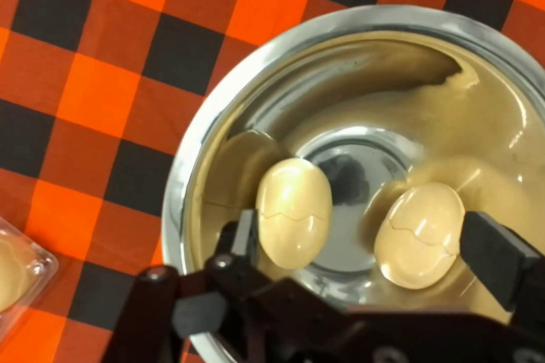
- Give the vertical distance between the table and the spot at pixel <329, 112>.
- 0.8 inches
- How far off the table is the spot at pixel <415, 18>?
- 2.9 inches
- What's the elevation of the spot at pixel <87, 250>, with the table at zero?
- 0.0 inches
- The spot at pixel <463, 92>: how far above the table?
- 1.8 inches
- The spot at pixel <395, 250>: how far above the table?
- 1.4 inches
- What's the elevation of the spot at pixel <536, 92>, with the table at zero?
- 2.8 inches
